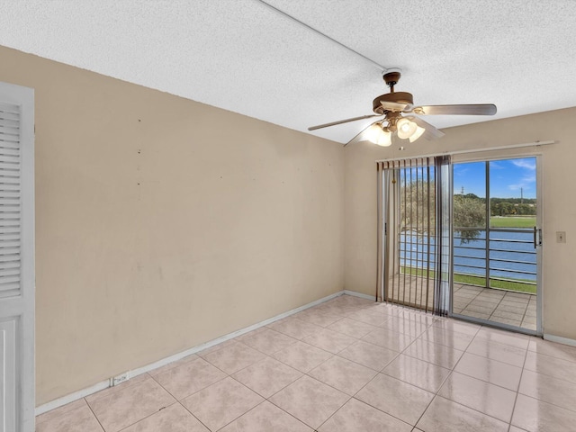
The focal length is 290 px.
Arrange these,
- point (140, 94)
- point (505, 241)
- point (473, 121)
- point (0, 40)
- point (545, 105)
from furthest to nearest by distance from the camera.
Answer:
1. point (505, 241)
2. point (473, 121)
3. point (545, 105)
4. point (140, 94)
5. point (0, 40)

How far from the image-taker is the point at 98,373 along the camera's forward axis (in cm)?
224

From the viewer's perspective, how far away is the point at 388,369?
2541mm

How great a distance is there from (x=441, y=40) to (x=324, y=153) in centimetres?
259

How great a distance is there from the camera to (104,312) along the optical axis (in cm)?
227

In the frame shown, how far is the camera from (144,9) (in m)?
1.52

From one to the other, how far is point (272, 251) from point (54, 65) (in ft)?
8.58

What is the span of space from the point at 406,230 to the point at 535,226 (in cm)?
138

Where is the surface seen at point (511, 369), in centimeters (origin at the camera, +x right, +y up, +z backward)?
(197, -135, -254)

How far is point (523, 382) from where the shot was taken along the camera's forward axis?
2.33 m

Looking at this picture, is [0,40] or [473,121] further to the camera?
[473,121]

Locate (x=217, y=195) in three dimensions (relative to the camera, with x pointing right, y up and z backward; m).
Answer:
(-0.73, 0.21, -2.98)

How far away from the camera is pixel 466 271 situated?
17.0 feet

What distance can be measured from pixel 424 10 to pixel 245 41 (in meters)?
1.03

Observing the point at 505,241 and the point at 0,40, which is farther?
the point at 505,241

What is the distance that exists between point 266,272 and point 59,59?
2.70 metres

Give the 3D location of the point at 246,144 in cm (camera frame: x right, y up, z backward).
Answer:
(-48, 81, -327)

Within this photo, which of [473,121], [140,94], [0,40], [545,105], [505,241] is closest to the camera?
[0,40]

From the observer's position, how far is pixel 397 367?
2.57 m

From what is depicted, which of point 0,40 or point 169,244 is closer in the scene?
point 0,40

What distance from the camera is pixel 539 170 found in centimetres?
312

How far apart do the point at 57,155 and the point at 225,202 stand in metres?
1.44

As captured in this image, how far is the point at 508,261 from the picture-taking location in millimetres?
4992
